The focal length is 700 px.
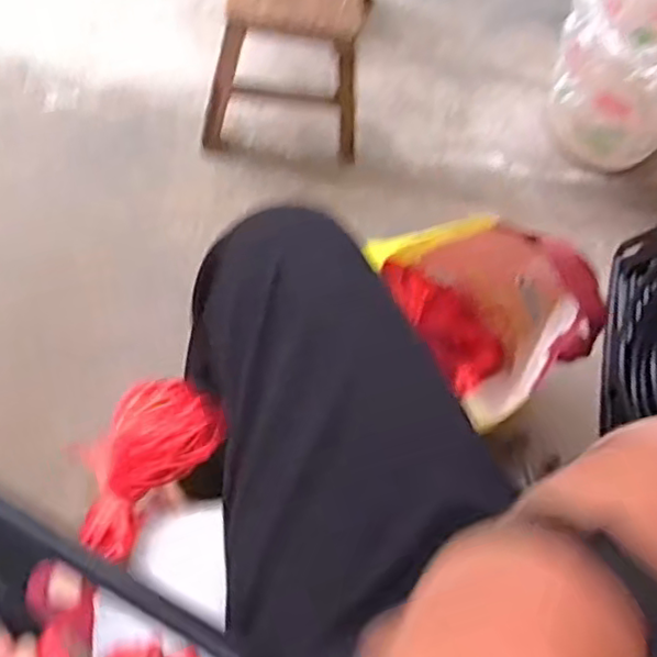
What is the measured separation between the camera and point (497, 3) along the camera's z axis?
1011mm

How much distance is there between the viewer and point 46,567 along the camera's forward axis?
0.334m

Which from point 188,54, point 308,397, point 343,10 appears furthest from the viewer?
point 188,54

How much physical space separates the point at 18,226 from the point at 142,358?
0.245 metres

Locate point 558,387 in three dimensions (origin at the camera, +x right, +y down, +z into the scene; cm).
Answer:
(33.6, 7.9, 107.1)

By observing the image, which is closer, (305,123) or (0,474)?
(0,474)

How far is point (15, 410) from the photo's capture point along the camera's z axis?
885 mm

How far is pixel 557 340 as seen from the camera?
0.667 meters

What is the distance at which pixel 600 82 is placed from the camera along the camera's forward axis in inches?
31.66

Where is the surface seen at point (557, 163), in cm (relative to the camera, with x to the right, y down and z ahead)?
(31.4, -23.2, 95.6)

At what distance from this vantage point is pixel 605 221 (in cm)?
96.2

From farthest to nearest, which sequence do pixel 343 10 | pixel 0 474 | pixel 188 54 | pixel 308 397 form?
pixel 188 54
pixel 0 474
pixel 343 10
pixel 308 397

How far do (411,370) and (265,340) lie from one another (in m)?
0.101

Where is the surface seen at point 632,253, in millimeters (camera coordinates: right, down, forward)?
(391, -103, 920)

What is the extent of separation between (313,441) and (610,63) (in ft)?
1.926

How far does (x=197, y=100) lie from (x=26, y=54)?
0.264m

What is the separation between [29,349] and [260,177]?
1.239 feet

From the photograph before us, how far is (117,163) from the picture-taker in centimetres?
92.3

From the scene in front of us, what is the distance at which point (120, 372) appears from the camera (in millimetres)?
900

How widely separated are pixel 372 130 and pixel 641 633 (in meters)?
0.850

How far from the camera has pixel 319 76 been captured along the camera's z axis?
98.3 cm

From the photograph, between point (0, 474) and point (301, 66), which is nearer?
point (0, 474)
